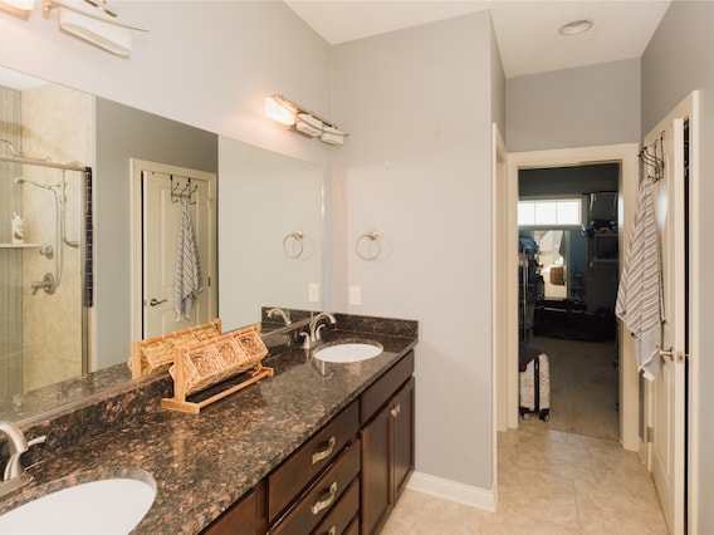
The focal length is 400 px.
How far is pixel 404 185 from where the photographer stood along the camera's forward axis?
7.67 ft

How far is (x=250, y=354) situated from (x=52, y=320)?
0.69 meters

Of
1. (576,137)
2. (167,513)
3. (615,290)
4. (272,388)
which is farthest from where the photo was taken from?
(615,290)

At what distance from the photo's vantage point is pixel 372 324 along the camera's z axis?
96.1 inches

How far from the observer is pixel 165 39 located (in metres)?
1.42

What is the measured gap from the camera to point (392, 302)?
2395 millimetres

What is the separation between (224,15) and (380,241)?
1.36 meters

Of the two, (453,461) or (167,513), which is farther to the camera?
(453,461)

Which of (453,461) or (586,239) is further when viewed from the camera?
(586,239)

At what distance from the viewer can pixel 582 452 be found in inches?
108

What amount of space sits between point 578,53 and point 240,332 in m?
2.75

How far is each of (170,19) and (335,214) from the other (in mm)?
1355

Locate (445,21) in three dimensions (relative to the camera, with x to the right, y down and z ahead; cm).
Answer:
(50, -137, 220)

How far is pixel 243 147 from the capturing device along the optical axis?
6.02ft

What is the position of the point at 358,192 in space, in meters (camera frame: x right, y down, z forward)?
(0.01, -0.47, 2.47)

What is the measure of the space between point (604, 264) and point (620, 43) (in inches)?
149

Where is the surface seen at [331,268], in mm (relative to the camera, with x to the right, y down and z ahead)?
(-164, 4, 2536)

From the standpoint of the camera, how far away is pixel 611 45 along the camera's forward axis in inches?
98.2

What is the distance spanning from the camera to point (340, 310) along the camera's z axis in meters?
2.54

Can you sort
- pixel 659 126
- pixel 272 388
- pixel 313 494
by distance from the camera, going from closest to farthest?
pixel 313 494
pixel 272 388
pixel 659 126

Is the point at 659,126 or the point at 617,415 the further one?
the point at 617,415

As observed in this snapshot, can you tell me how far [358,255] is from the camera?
8.17 ft

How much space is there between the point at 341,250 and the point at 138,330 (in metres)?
1.36
